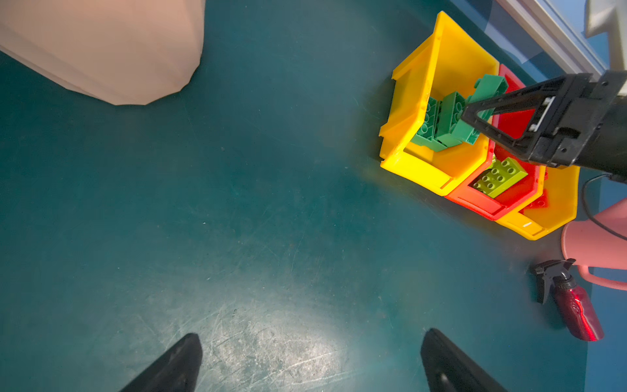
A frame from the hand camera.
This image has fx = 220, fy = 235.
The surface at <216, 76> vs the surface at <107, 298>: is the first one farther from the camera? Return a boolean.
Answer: True
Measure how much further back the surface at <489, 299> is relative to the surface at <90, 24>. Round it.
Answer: 0.28 m.
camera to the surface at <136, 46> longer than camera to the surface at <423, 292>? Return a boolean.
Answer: False
